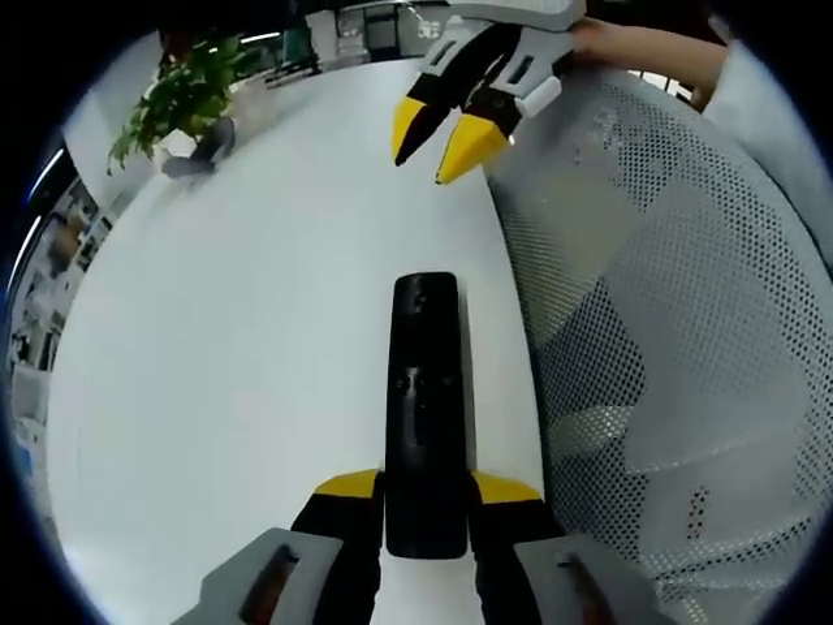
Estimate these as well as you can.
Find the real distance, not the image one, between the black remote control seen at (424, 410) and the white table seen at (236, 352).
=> ~14.1 cm
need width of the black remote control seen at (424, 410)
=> ~3.6 cm
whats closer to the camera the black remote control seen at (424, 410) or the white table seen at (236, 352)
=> the black remote control
